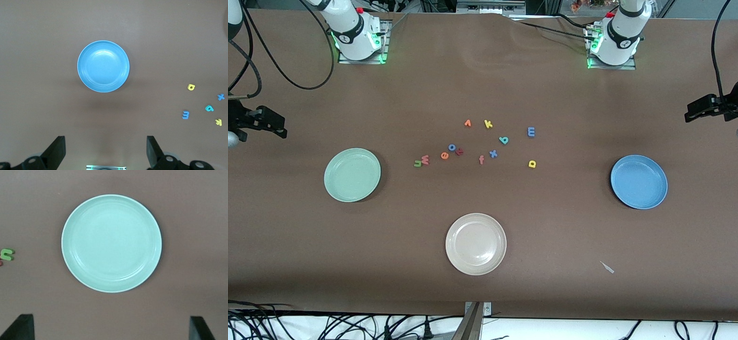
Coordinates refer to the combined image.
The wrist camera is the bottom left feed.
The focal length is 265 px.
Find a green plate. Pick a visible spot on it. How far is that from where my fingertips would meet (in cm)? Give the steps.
Where the fingertips would meet: pixel (114, 321), depth ≈ 16.4 cm
Green plate: pixel (111, 242), depth ≈ 54.2 cm
Ahead = object depth - fingertip depth = 54.2 - 16.4 = 37.8 cm
Right of the fingertips ≈ -3.0 cm
Down from the fingertips ≈ -2.6 cm
Straight-line distance = √(ahead² + right² + down²) = √(37.8² + (-3.0)² + (-2.6)²) = 38.0 cm
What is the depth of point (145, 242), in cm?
53.8
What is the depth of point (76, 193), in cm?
53.7
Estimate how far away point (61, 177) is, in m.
0.534
